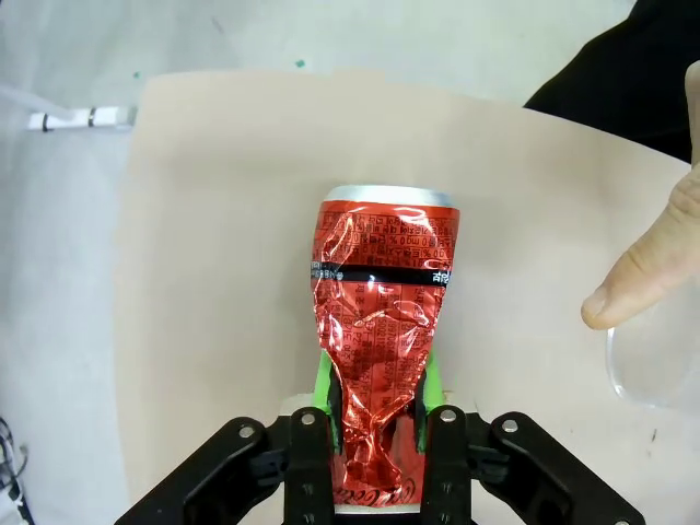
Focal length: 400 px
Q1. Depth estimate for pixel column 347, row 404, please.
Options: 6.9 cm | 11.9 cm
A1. 11.9 cm

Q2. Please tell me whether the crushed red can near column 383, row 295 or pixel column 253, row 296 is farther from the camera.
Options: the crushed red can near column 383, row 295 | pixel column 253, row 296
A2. pixel column 253, row 296

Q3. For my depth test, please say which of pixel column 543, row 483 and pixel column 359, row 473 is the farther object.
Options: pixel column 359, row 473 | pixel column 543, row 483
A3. pixel column 359, row 473

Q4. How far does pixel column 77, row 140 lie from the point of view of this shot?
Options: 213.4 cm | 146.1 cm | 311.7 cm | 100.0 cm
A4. 100.0 cm

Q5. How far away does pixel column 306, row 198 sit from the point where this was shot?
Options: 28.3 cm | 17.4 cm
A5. 17.4 cm

